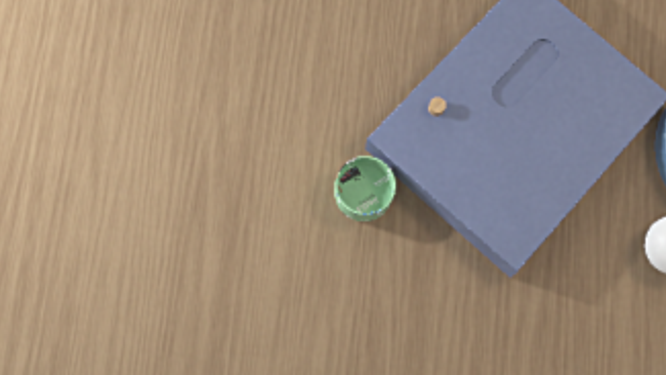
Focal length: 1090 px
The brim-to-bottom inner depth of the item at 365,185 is 18 millimetres.
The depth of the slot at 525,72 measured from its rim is 3 millimetres.
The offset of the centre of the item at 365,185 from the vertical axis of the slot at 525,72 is 137 millimetres.
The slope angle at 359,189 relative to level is 0 degrees.
